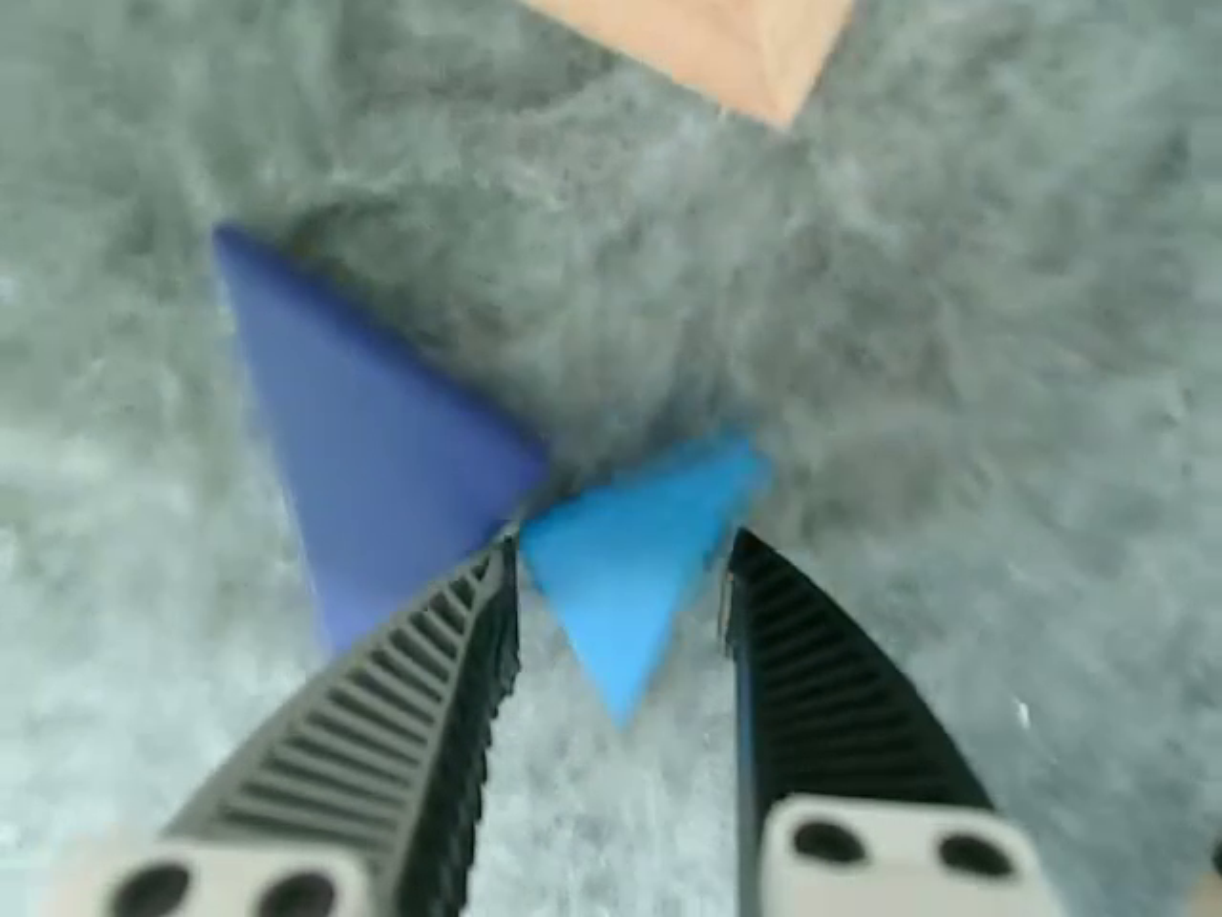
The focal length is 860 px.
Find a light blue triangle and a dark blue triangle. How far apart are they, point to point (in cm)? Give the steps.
Light blue triangle: pixel (638, 543), depth ≈ 11.7 cm
Dark blue triangle: pixel (361, 447), depth ≈ 11.4 cm
Difference in the image plane ≈ 3.9 cm
Depth difference = 11.7 - 11.4 = 0.3 cm
Straight-line distance = sqrt(difference in the image plane^2 + depth difference^2) = sqrt(3.9^2 + 0.3^2) = 3.9 cm
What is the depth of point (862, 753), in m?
0.087
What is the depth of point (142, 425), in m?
0.120
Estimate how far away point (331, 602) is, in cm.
12.4
